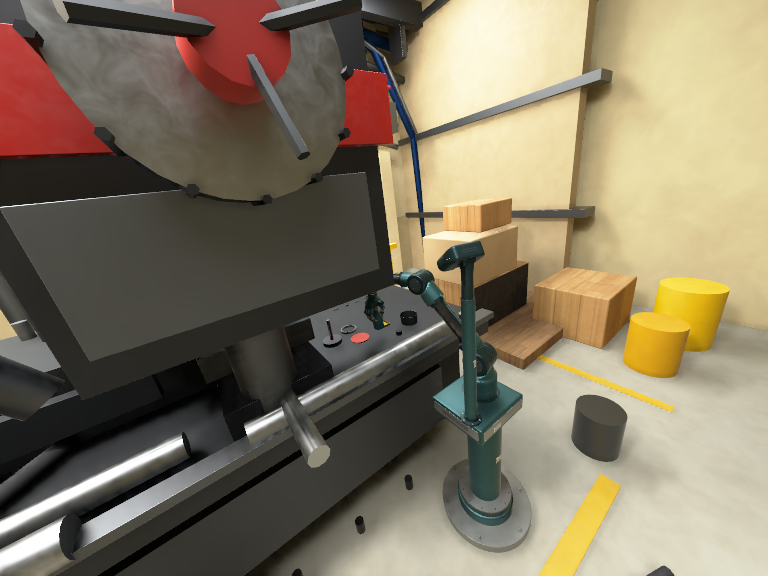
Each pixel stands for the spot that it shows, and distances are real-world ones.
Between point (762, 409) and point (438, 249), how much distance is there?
8.783ft

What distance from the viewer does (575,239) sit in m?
3.772

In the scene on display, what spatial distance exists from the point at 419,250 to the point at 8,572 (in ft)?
18.919

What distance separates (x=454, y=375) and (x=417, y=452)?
0.613 m

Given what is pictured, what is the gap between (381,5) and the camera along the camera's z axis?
385.1 cm

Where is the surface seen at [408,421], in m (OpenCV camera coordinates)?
(0.147, 0.803, 1.637)

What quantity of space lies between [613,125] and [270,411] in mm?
4379

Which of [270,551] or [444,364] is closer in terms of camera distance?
[270,551]

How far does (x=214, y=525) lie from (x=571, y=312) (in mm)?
3254

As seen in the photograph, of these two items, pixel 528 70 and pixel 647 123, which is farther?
pixel 528 70

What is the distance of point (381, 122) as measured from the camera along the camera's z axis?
3.359ft

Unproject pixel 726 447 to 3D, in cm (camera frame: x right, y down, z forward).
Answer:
(214.5, 99.9, 170.4)

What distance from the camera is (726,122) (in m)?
2.502

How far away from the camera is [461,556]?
4.526 feet

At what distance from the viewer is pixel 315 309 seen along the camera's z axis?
1101mm

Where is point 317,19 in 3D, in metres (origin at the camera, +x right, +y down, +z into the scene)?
(-0.123, -0.497, 0.504)

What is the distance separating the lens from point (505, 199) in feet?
10.271

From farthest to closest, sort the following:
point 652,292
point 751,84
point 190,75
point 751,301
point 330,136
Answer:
point 652,292 → point 751,301 → point 751,84 → point 330,136 → point 190,75

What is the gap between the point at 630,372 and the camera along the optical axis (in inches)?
94.35

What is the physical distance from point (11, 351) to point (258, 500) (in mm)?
1440

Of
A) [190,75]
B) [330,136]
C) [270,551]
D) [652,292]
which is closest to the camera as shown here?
[190,75]

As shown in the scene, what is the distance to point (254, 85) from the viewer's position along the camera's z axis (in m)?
0.494
